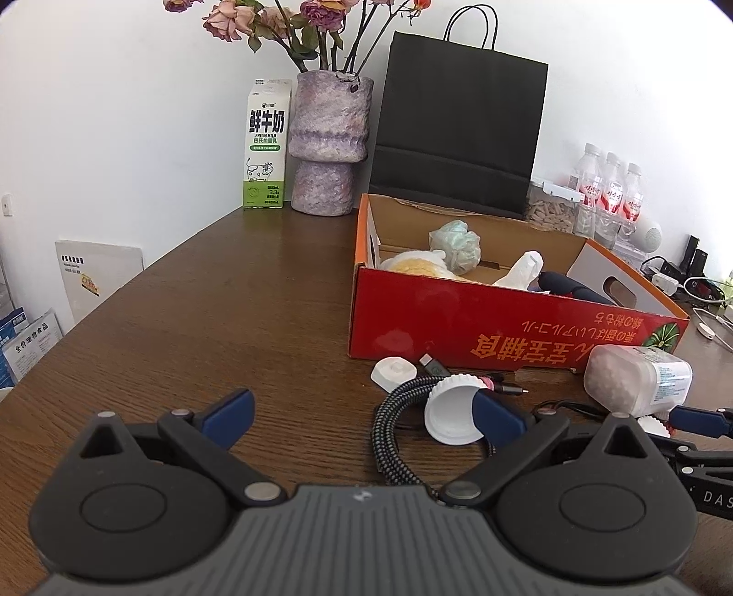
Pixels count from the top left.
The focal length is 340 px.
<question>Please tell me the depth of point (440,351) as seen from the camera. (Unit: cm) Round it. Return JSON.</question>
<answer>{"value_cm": 24}</answer>
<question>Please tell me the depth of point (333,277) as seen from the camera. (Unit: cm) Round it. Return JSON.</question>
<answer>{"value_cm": 36}</answer>
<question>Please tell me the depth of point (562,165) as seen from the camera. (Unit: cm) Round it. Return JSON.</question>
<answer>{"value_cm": 56}</answer>
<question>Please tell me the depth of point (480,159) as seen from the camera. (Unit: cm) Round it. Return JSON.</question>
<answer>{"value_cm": 48}</answer>
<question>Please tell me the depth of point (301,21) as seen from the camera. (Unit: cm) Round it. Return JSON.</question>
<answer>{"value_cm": 38}</answer>
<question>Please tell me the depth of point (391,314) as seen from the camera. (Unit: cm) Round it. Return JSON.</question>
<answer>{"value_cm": 22}</answer>
